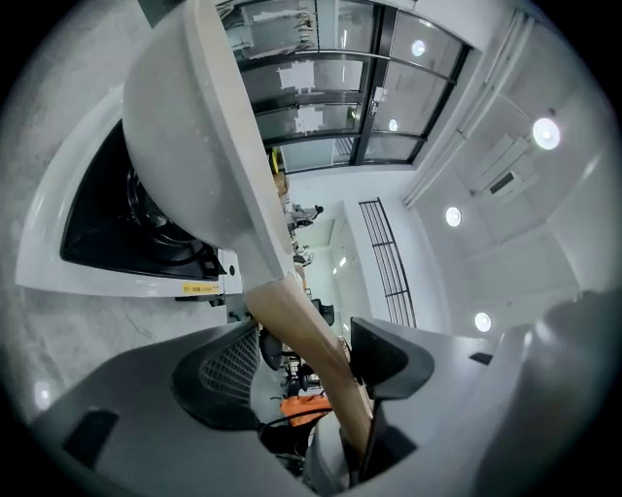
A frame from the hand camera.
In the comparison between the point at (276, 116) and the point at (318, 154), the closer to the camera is the point at (276, 116).
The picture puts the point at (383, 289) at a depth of 3.46 m.
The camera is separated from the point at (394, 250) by 3.75 m.
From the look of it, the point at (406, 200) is 4.06 m from the camera.
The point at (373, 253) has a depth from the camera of 3.77 m.
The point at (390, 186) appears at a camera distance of 3.73 m.
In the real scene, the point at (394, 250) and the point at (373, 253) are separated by 0.63 m, point to point.
